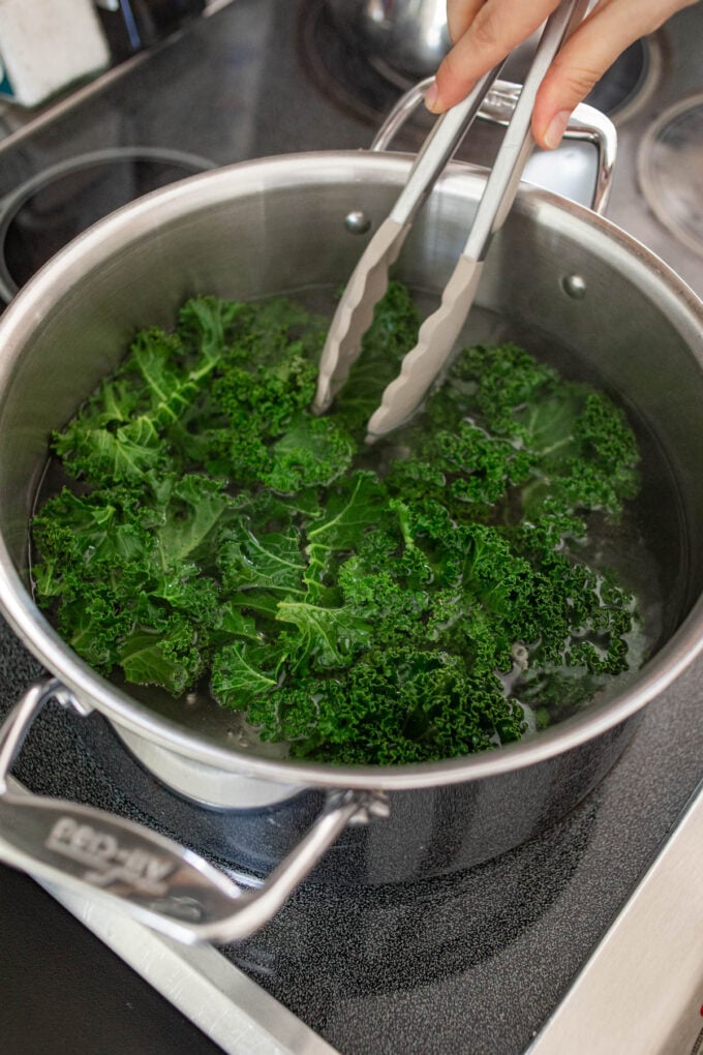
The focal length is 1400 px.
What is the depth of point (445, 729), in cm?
56.8
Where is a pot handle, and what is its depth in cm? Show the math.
Position in the image: (502, 113)
Edges: (397, 102), (616, 147)
Apparent size = sqrt((616 - 397)**2 + (147 - 102)**2) = 224 px
Real size ~ 10.5 cm
Distance from the camera = focal length * real size / apparent size = 1400 * 10.5 / 224 = 65.6 cm
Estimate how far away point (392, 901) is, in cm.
58.5
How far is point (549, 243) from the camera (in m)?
0.675
